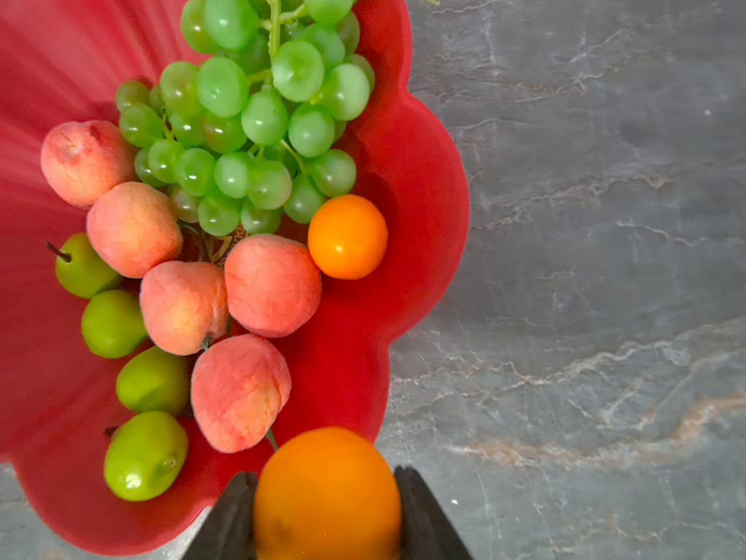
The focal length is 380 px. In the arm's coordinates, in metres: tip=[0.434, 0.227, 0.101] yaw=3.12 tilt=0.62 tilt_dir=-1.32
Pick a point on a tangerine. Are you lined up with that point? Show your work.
Tangerine: pixel (328, 517)
Going straight down, the gripper lands at: (326, 490)
Error right in the picture ~ 0.005 m
Error up in the picture ~ 0.003 m
Picture right, in the arm's axes = (cos(yaw), sin(yaw)) = (cos(3.12), sin(3.12)) = (-1.000, 0.022)
Picture up, in the arm's axes = (-sin(yaw), cos(yaw)) = (-0.022, -1.000)
Move = error right * picture right + error up * picture up = 0.005 * (-1.000, 0.022) + 0.003 * (-0.022, -1.000) = (-0.005, -0.003) m
New position = tip + move = (0.434, 0.227) + (-0.005, -0.003) = (0.429, 0.224) m
Length of the move = sqrt((-0.005)**2 + (-0.003)**2) = 0.006 m
Lined up (within 0.02 m)? 0.006 < 0.02, so yes
